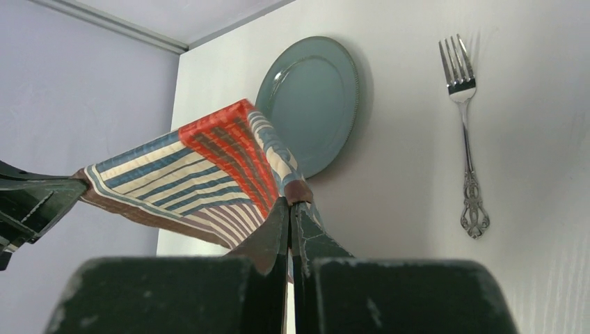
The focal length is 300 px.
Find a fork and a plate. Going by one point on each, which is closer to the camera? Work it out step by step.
Fork: at (461, 78), depth ≈ 31.4 cm
Plate: at (308, 93), depth ≈ 46.6 cm
Depths: 31.4 < 46.6
Closer to the camera: fork
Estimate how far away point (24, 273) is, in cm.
67.7
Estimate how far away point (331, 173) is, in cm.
42.7
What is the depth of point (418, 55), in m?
0.352
